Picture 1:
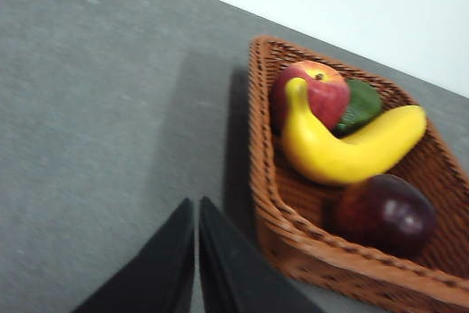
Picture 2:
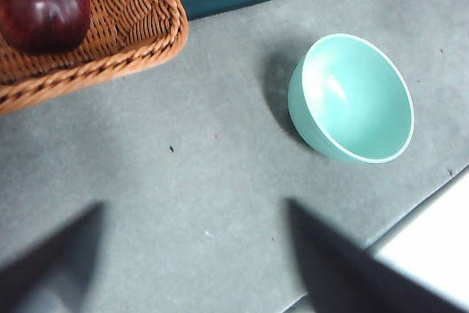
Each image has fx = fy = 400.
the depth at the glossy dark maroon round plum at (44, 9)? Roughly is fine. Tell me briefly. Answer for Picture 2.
Estimated at 263 mm.
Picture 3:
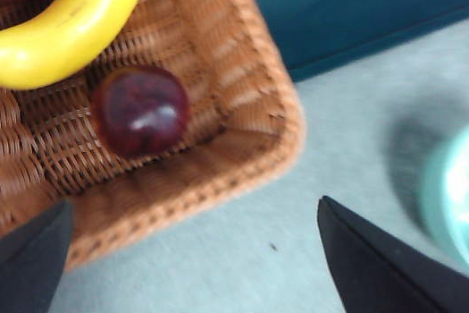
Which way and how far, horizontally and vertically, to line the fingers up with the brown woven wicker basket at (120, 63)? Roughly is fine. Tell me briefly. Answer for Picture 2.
53 mm left and 6 mm up, then it's aligned.
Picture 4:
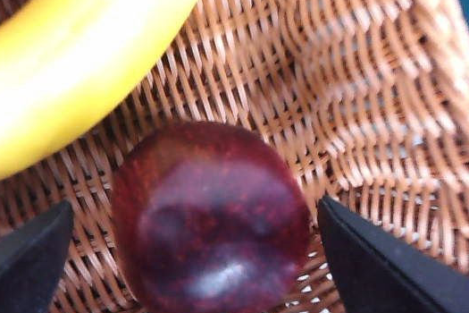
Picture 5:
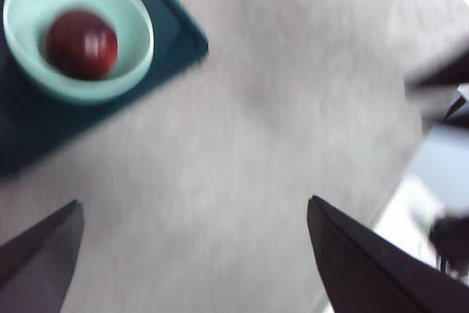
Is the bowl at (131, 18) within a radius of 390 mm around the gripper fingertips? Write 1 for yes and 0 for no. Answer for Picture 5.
1
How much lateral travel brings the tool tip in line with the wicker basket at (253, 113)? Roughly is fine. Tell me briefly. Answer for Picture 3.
That's 36 mm right.
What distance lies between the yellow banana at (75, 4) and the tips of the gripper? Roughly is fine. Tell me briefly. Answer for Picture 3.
I'd put it at 177 mm.
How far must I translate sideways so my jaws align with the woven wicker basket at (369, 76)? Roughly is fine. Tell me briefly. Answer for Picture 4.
Best guess: 59 mm right.
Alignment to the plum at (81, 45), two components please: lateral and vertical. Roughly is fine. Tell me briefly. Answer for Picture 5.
96 mm left and 6 mm up, roughly.
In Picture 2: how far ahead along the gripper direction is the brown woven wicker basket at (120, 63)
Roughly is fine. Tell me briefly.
About 161 mm.
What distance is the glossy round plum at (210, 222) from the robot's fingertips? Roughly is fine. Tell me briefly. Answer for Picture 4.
Around 19 mm, I'd say.
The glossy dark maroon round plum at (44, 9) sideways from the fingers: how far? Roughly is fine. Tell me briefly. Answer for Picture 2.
100 mm left or so.
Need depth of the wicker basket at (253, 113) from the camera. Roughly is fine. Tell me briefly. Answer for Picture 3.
I'd estimate 270 mm.
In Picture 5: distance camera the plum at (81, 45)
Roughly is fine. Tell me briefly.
It's about 334 mm away.
